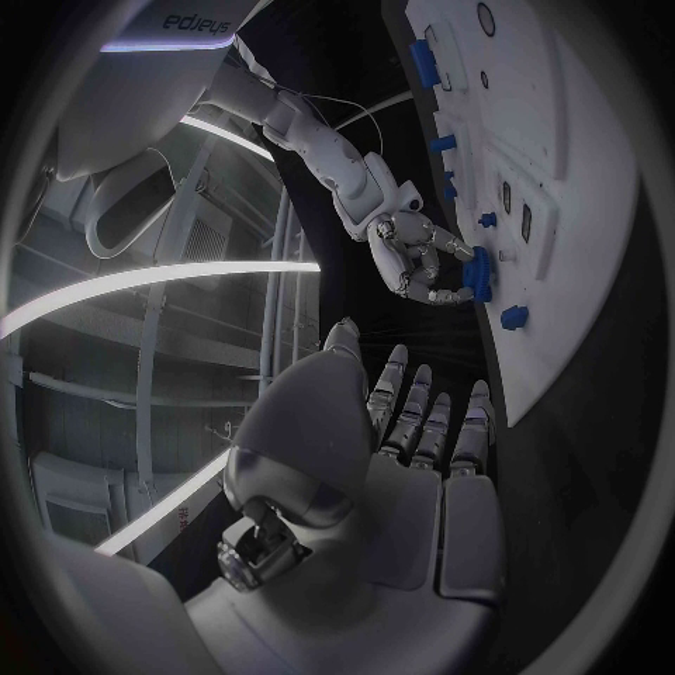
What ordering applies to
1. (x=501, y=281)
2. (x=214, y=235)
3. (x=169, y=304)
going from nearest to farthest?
(x=501, y=281) < (x=169, y=304) < (x=214, y=235)

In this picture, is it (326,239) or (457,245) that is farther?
(326,239)

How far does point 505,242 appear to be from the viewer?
14.7cm

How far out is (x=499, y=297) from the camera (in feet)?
0.620

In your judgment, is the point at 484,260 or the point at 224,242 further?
the point at 224,242

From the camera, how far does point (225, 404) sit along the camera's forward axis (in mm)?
2103

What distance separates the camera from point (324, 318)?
1.740 meters

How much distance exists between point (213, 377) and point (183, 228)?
5.157 feet

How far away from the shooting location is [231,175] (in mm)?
2252

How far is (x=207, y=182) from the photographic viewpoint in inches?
77.90

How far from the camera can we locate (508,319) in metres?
0.131

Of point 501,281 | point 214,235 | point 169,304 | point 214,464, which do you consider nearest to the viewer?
point 501,281

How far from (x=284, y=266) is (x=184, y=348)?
4.336 ft

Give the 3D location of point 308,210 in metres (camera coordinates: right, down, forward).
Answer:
(-0.277, -0.883, 1.499)

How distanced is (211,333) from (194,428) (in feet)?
3.367

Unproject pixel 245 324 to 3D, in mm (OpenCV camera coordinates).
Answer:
(-1354, -163, 2522)

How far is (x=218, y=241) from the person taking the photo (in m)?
2.165

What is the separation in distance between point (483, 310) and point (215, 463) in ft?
6.132

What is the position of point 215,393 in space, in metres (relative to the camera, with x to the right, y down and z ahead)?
(-1.624, 0.569, 2.147)

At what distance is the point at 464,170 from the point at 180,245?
2720 millimetres

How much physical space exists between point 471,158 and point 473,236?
11.9cm

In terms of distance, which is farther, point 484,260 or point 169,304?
point 169,304

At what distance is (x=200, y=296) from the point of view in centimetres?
201.4
